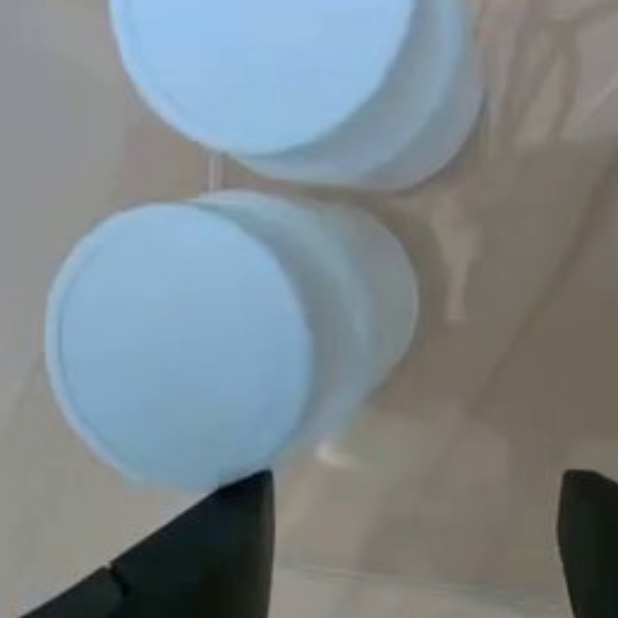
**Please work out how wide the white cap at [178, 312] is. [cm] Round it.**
Maybe 3 centimeters.

